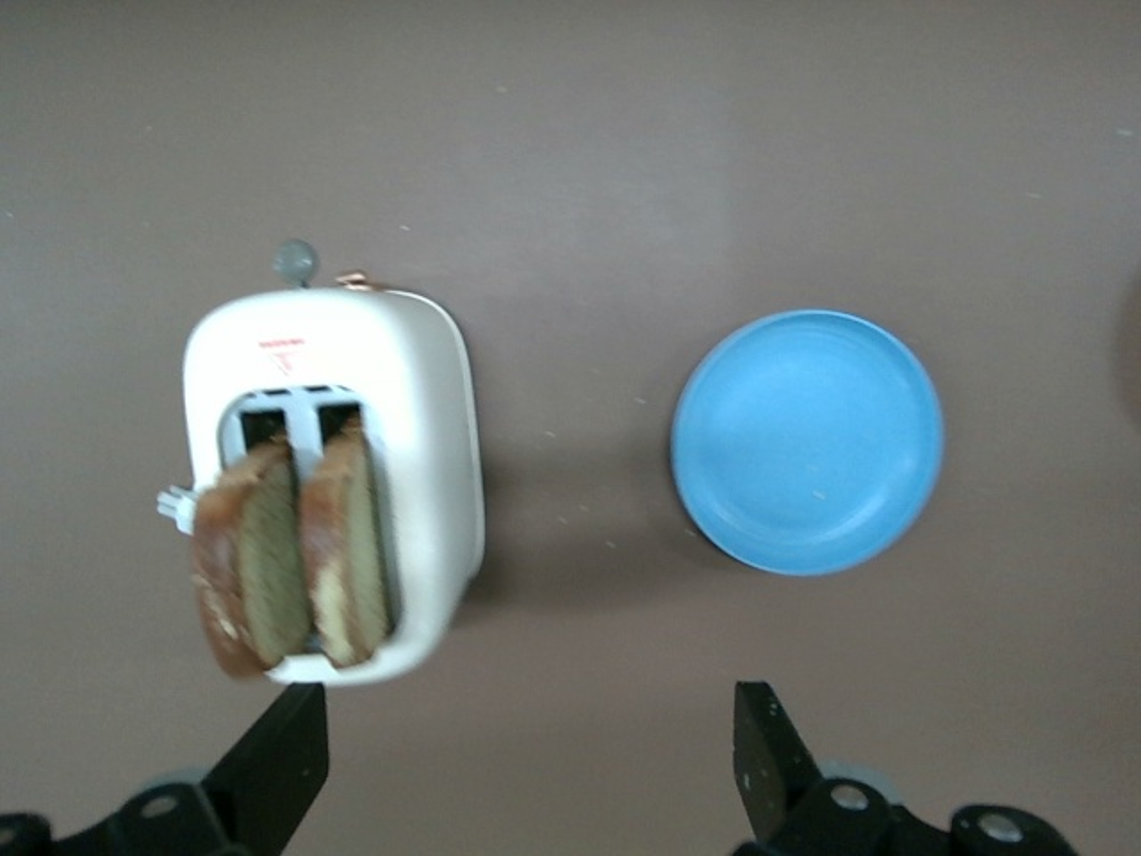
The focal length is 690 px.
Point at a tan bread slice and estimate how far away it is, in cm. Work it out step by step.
Location: (246, 553)
Edges: (237, 463), (260, 672)
Size in pixels = sqrt((260 - 237)**2 + (672 - 463)**2) = 210 px
Real size ~ 10.1 cm
Depth = focal length * real size / size in pixels = 690 * 10.1 / 210 = 33.2 cm
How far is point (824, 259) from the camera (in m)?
0.512
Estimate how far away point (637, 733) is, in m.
0.570
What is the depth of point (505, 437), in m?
0.531
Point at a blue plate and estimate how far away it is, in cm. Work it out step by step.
Location: (810, 419)
Edges: (673, 443), (942, 443)
Size in pixels = 942 - 673 = 269 px
Real size ~ 20.1 cm
Depth = focal length * real size / size in pixels = 690 * 20.1 / 269 = 51.6 cm
